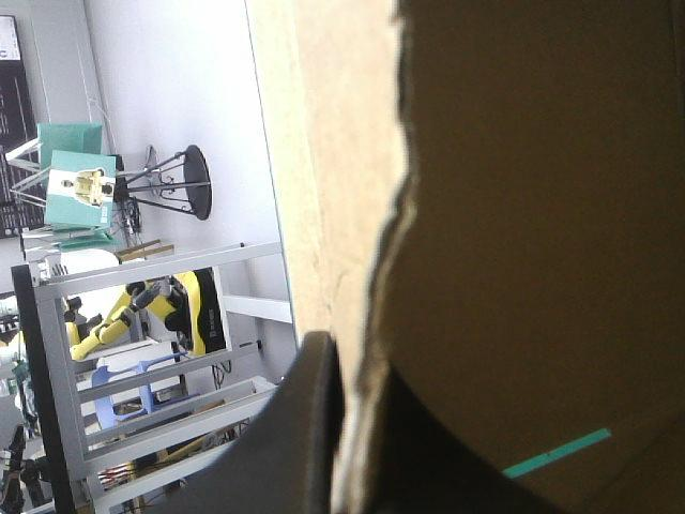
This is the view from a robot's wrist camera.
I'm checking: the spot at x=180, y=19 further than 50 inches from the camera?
yes

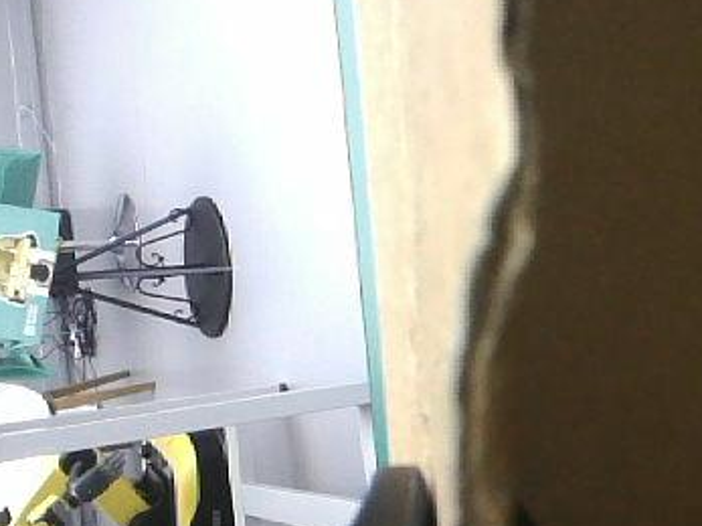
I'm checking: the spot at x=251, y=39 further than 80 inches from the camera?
yes

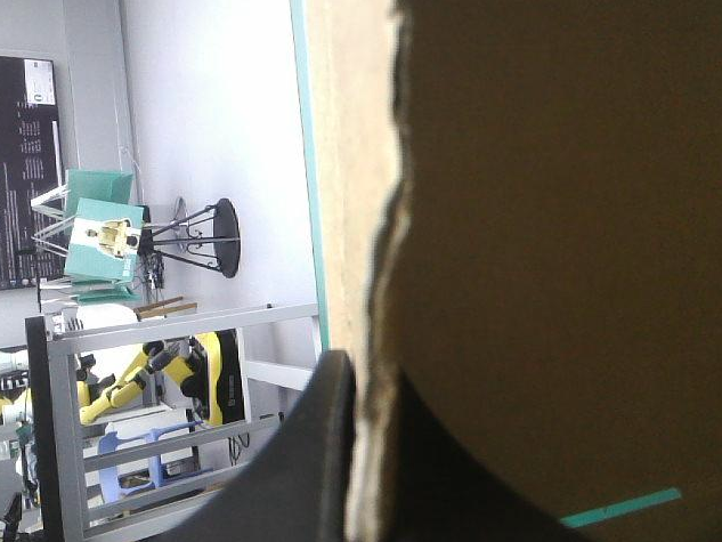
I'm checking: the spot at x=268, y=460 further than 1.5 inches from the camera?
yes

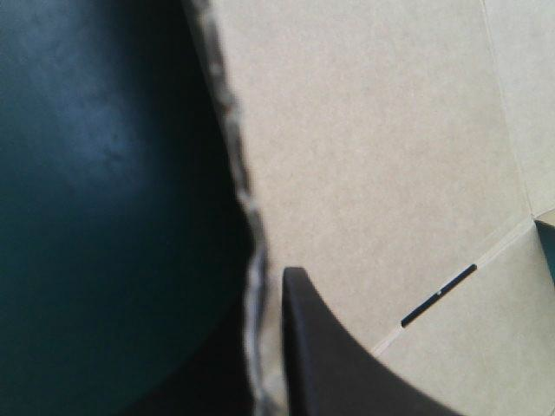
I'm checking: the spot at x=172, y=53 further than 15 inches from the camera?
no

